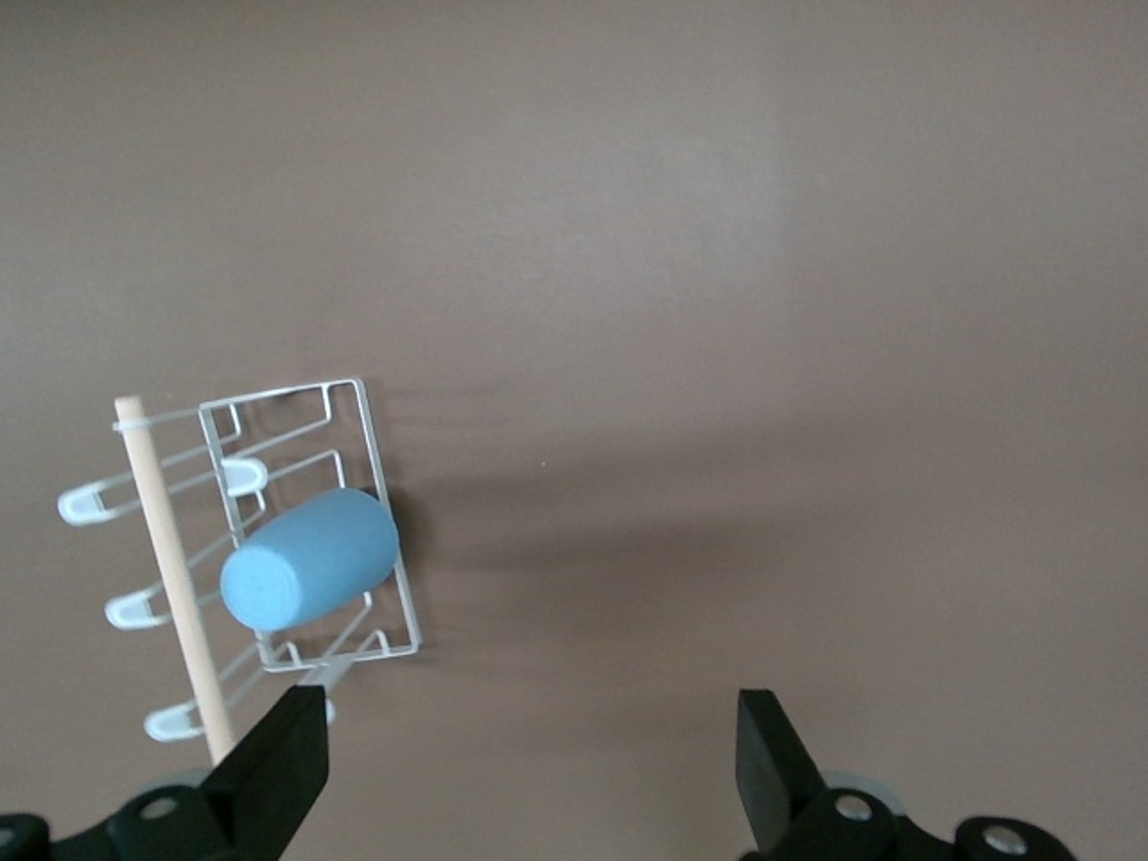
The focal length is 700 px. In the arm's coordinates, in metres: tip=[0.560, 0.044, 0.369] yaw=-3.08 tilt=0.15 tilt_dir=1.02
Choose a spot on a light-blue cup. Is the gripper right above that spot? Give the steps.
Light-blue cup: pixel (325, 551)
Going straight down, the gripper lands at: (607, 418)
Error right in the image ≈ -0.171 m
Error up in the image ≈ -0.061 m
Image right, in the arm's axes = (cos(yaw), sin(yaw)) = (cos(-3.08), sin(-3.08)) = (-0.998, -0.062)
Image up, in the arm's axes = (-sin(yaw), cos(yaw)) = (0.062, -0.998)
Move = error right × image right + error up × image up = -0.171 × (-0.998, -0.062) + (-0.061) × (0.062, -0.998) = (0.167, 0.071) m
Goal = tip + move = (0.560, 0.044) + (0.167, 0.071) = (0.727, 0.115) m
Distance to move = √(0.167² + 0.071²) = 0.181 m
Lined up (within 0.02 m)? 0.181 ≥ 0.02, so no
